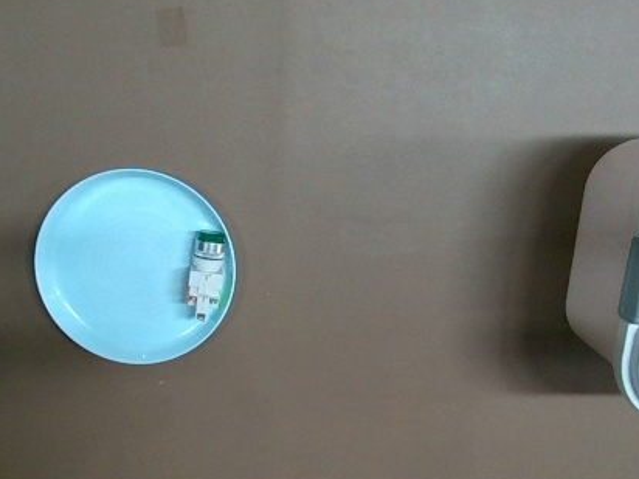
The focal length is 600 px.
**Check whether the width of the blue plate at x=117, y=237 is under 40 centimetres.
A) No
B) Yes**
B

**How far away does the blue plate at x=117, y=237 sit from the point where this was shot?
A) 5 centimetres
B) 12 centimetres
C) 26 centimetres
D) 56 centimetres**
D

